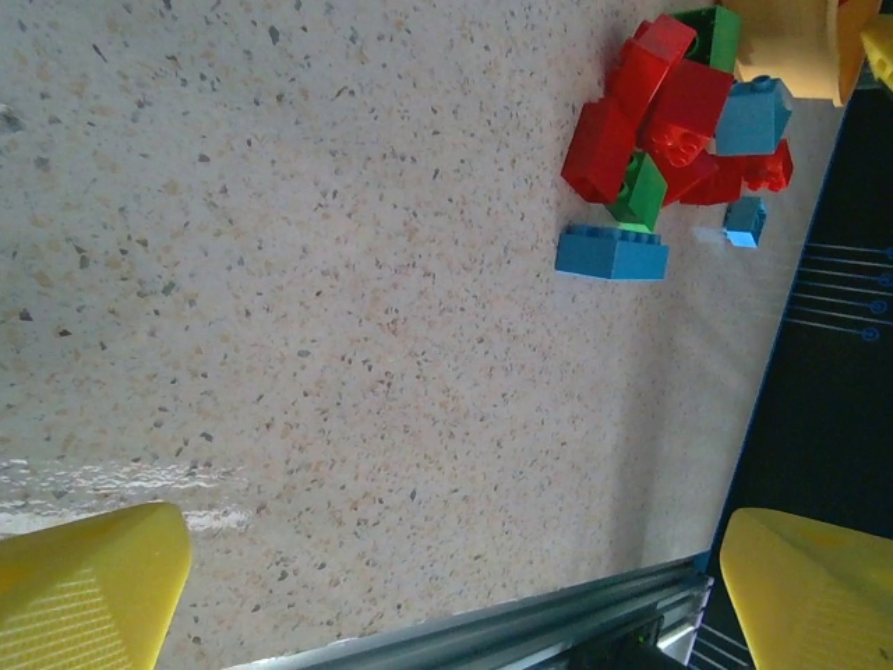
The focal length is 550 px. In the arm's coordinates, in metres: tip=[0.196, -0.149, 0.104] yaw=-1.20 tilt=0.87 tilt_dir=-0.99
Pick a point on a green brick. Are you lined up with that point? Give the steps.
Green brick: at (636, 205)
Going straight down, the gripper lands at: (203, 388)
Offset right in the image ≈ 0.233 m
Offset up in the image ≈ 0.037 m
Image right, in the arm's axes = (cos(yaw), sin(yaw)) = (cos(-1.20), sin(-1.20)) = (0.362, -0.932)
Image up, in the arm's axes = (-sin(yaw), cos(yaw)) = (0.932, 0.362)
Move = offset right × image right + offset up × image up = 0.233 × (0.362, -0.932) + 0.037 × (0.932, 0.362) = (0.119, -0.204) m
Goal = tip + move = (0.196, -0.149) + (0.119, -0.204) = (0.315, -0.353) m
Distance to move = √(0.119² + (-0.204)²) = 0.236 m
Lined up (within 0.02 m)? 0.236 ≥ 0.02, so no
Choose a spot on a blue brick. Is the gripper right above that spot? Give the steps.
Blue brick: at (755, 117)
Going straight down, the gripper lands at: (203, 388)
Offset right in the image ≈ 0.304 m
Offset up in the image ≈ 0.084 m
Image right, in the arm's axes = (cos(yaw), sin(yaw)) = (cos(-1.20), sin(-1.20)) = (0.362, -0.932)
Image up, in the arm's axes = (-sin(yaw), cos(yaw)) = (0.932, 0.362)
Move = offset right × image right + offset up × image up = 0.304 × (0.362, -0.932) + 0.084 × (0.932, 0.362) = (0.188, -0.253) m
Goal = tip + move = (0.196, -0.149) + (0.188, -0.253) = (0.384, -0.402) m
Distance to move = √(0.188² + (-0.253)²) = 0.315 m
Lined up (within 0.02 m)? 0.315 ≥ 0.02, so no
